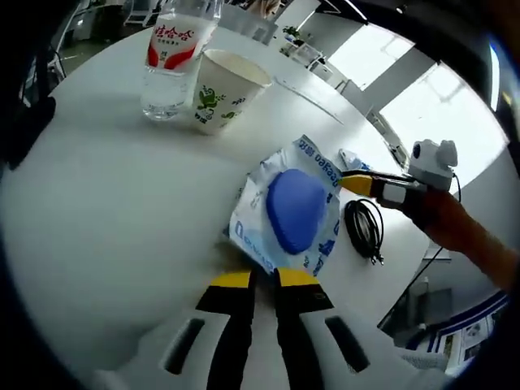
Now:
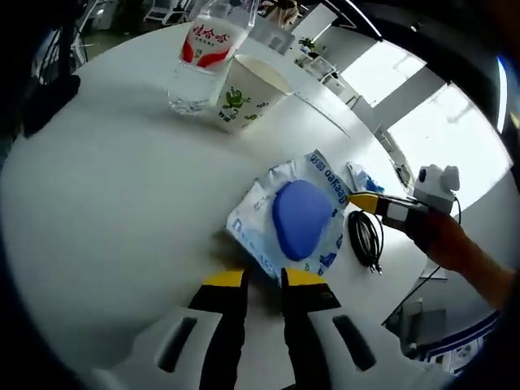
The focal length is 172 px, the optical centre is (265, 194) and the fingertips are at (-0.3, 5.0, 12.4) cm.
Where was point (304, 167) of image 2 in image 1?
[294, 155]
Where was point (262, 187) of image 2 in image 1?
[254, 182]
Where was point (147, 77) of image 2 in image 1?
[122, 87]
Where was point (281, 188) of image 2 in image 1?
[273, 181]
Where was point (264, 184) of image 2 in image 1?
[256, 178]
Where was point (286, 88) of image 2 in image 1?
[264, 80]
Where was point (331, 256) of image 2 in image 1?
[329, 243]
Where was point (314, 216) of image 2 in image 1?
[308, 206]
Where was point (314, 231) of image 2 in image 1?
[310, 222]
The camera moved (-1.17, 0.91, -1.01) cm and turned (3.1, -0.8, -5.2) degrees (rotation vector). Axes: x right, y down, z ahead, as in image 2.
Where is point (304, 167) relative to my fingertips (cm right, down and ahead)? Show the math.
In image 1: (294, 155)
Lens distortion: small
Corrected for the turn = (294, 155) rotated by (-3.1, 0.8, 5.2) degrees = (299, 167)
Parallax in x = 299 − 304 = -5 px, too small to triangulate
Estimated depth ≈ 22.2 cm
Right of the camera ≈ 5.2 cm
Down from the camera ≈ -3.5 cm
From the fingertips = (right, down, depth) − fingertips = (5.2, -3.5, 22.2) − (-0.3, 5.0, 12.4) = (5.5, -8.5, 9.8) cm
Would closing now pinch that exact spot? no
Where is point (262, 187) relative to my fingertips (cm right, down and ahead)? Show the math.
In image 1: (254, 182)
Lens distortion: too large to triangulate
Estimated depth ≈ 16.6 cm
Right of the camera = (x − centre x) × depth / focal length = (262 − 265) × 16.6 / 172 = -0.3 cm
Down from the camera = (y − centre y) × depth / focal length = (187 − 194) × 16.6 / 172 = -0.7 cm
From the fingertips = (right, down, depth) − fingertips = (-0.3, -0.7, 16.6) − (-0.3, 5.0, 12.4) = (0.0, -5.7, 4.2) cm
Would closing now pinch that exact spot? no
